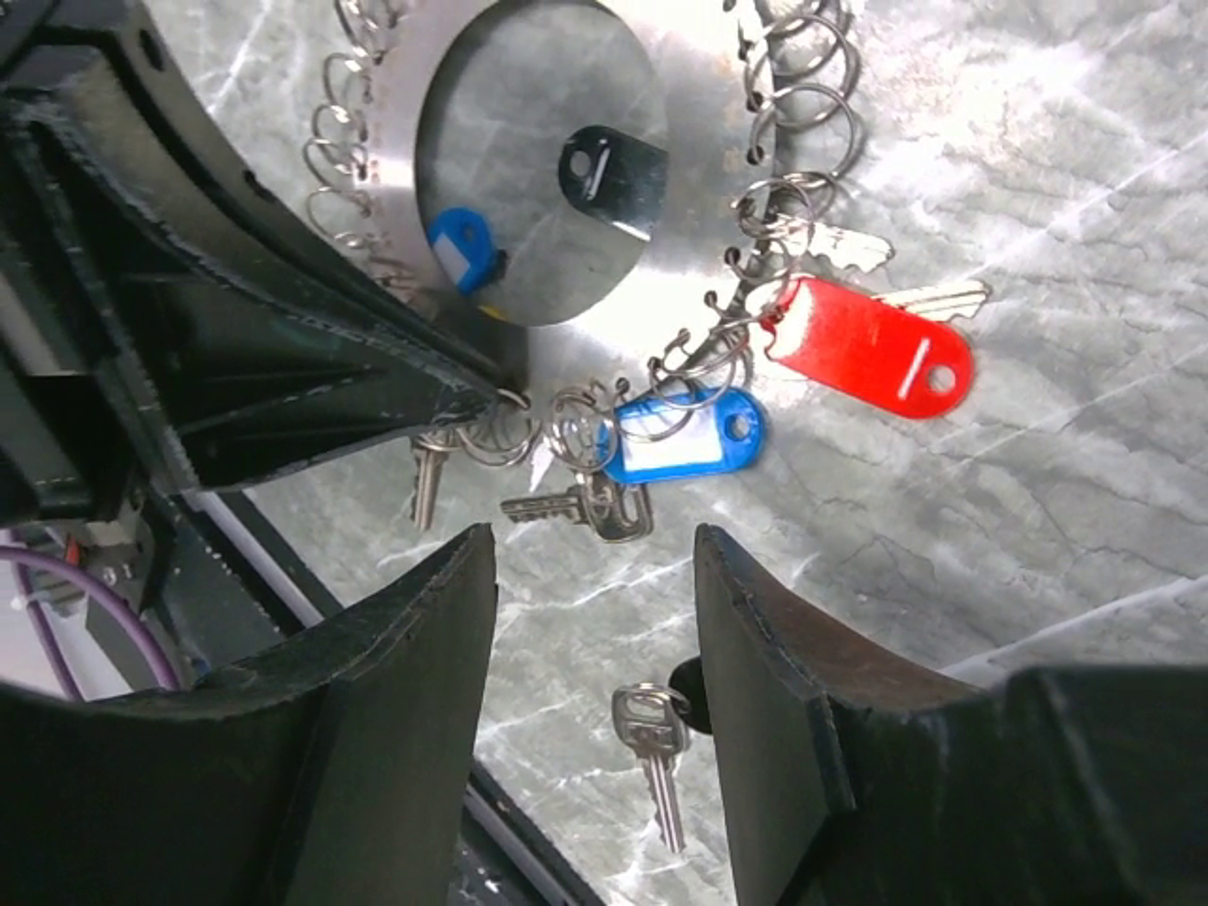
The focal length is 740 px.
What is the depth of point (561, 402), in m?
0.217
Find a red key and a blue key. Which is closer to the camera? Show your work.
Red key: pixel (888, 357), depth ~ 16.5 cm
Blue key: pixel (459, 236), depth ~ 22.3 cm
Compare the depths: 16.5 < 22.3
Answer: red key
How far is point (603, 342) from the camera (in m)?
0.206
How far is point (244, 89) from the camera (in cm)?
26.5
